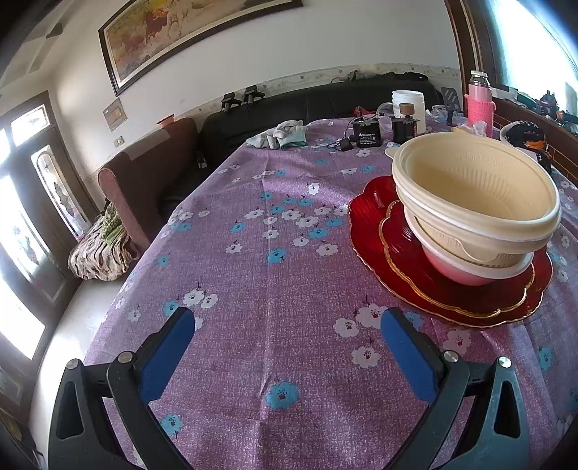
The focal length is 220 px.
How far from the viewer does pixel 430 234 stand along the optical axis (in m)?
0.130

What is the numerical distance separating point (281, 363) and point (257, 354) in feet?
0.069

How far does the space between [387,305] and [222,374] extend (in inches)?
5.58

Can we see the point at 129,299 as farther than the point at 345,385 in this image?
Yes

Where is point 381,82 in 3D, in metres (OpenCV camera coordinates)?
(0.636, -1.095, 1.125)

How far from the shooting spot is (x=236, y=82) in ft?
4.539

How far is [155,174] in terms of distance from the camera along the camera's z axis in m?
1.192

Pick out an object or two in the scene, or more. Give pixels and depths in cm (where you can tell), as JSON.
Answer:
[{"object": "pink bowl", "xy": [457, 273]}, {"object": "purple flowered tablecloth", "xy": [275, 289], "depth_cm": 20.3}]

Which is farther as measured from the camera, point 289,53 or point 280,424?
point 289,53

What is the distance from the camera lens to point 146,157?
110.2 cm

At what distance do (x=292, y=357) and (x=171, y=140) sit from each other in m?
1.655

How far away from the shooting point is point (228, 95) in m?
1.408

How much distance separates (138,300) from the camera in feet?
0.740

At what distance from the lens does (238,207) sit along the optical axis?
342 mm

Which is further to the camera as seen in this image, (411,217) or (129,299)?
(129,299)

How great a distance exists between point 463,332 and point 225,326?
0.198 meters

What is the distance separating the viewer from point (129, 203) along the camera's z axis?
1021mm

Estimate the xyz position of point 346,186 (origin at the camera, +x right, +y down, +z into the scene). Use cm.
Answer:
(8.6, -8.4, 31.2)
